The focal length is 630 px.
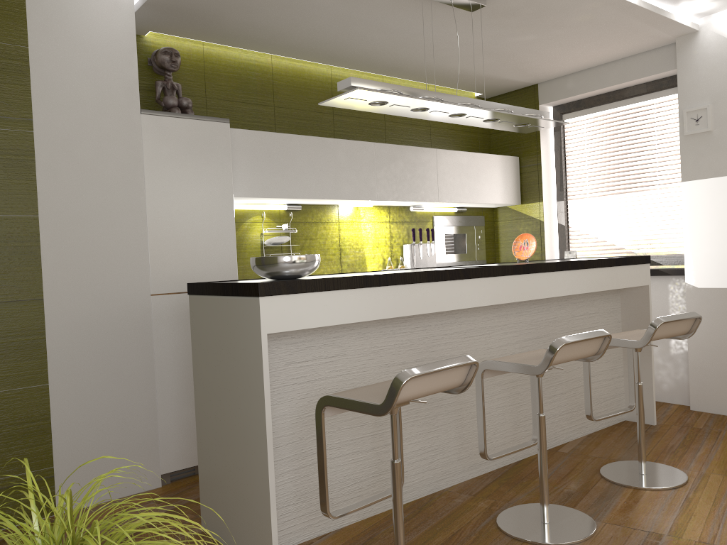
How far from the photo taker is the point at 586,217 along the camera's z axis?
5.45 metres

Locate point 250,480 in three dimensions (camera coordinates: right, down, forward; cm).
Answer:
(-44, 82, 249)

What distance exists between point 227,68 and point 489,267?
2.35 metres

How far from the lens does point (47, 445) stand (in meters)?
3.12

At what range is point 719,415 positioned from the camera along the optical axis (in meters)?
4.36

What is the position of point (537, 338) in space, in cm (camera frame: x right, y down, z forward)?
(103, 40, 375)

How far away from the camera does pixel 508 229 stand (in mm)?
5860

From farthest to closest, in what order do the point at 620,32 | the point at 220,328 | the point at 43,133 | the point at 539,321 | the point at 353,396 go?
the point at 620,32 > the point at 539,321 > the point at 43,133 > the point at 220,328 > the point at 353,396

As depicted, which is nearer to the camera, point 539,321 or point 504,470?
point 504,470

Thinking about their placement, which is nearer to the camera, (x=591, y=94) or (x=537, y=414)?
(x=537, y=414)

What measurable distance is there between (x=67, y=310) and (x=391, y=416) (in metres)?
1.91

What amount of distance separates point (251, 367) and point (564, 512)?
1580 millimetres

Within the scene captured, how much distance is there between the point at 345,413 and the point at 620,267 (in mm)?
2130

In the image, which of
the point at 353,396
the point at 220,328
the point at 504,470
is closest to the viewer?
the point at 353,396

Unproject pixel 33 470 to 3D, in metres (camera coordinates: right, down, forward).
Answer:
(-1.62, 0.97, 3.08)

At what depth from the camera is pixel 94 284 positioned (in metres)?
3.28

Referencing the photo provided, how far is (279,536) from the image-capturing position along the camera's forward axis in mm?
2632

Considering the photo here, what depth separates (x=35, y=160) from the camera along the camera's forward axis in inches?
122

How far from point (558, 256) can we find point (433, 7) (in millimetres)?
2775

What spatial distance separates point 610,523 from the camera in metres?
2.74

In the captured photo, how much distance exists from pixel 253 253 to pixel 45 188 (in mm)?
1519

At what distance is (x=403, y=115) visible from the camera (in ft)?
11.4
